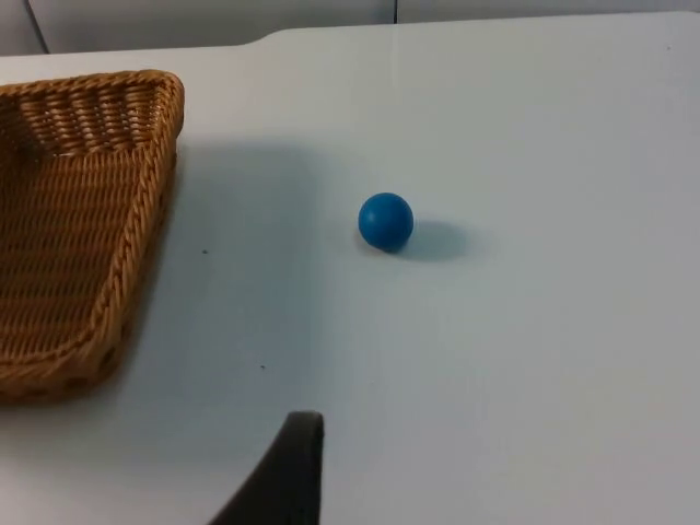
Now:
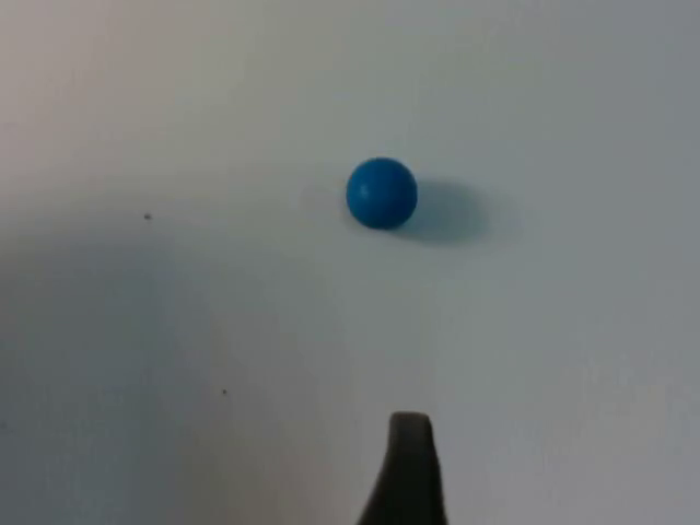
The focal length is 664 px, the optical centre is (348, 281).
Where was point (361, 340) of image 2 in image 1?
[374, 329]
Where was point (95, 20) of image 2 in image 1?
hidden
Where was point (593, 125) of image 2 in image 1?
[548, 189]
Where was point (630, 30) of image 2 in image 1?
[569, 134]
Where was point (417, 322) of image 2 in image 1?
[419, 315]
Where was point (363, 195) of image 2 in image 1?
[370, 219]
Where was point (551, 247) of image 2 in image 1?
[524, 264]
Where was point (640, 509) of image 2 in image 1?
[625, 442]
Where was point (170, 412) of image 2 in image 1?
[216, 383]
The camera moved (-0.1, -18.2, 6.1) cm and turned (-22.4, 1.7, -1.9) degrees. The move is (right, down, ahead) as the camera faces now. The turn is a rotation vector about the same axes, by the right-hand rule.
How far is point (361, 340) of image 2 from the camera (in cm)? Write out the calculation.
Match in image 1: (374, 329)
Lens distortion: small
With the camera's turn undone = (374, 329) rotated by (22.4, -1.7, 1.9) degrees = (358, 63)
Disparity in y = 63 - 340 = -277 px
Pixels from centre = 63 - 281 = -218 px
Depth = (focal length * move down - pixels from centre * move ahead) / disparity = (664 * (-18.2) - (-218) * 6.1) / (-277) = (-12084.8 - (-1329.8)) / (-277) = -10755 / (-277) = 38.8 cm
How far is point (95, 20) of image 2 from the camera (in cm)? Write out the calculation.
Match in image 1: hidden, so can't triangulate
Depth by eye ≈ 46.5 cm
